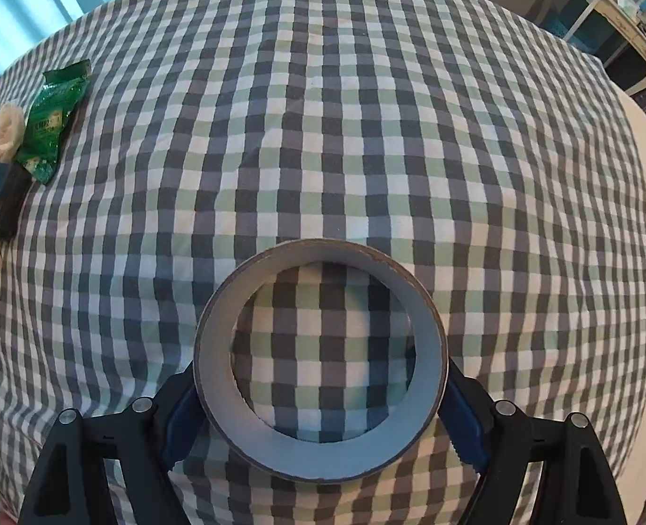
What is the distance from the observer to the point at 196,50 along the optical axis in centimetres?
14.0

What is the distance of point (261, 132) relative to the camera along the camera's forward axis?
0.422 ft

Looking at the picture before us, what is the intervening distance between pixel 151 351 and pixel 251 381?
0.166 feet

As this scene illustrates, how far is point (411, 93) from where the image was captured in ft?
0.439

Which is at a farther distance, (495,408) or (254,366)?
(254,366)

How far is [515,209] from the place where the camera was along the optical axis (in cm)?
12.4

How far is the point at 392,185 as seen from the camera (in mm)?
125

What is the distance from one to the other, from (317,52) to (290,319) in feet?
0.494

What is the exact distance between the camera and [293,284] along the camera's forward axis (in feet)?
0.387

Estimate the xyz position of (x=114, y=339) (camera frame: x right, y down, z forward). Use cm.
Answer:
(-10.2, 3.8, 11.2)

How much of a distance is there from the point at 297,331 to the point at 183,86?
5.95 inches

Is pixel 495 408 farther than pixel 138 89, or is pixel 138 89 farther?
pixel 138 89

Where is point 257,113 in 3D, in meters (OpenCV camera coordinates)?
(-0.033, -0.076, 0.131)

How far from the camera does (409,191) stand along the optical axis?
124 mm

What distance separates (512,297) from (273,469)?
0.129m

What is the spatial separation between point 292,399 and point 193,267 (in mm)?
71

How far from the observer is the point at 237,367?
11.3 cm

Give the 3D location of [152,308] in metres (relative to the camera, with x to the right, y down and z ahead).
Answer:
(-0.078, 0.021, 0.115)

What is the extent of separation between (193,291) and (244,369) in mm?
40

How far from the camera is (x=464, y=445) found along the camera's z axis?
68 mm

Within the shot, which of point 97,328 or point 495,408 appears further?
point 97,328
